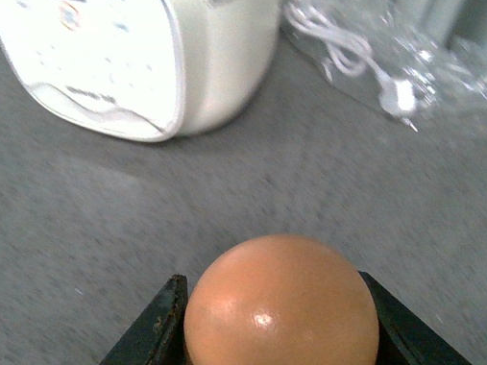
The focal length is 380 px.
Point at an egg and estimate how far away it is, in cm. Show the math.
Pixel: (280, 321)
Edge pixels: (184, 330), (377, 330)
Span in pixels = 377 - 184 = 193 px
Physical span ≈ 3.9 cm
Depth = focal length · physical span / span in pixels = 380 · 3.9 / 193 = 7.7 cm
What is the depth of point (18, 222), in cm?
27.8
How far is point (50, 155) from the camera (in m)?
0.325
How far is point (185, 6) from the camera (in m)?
0.226
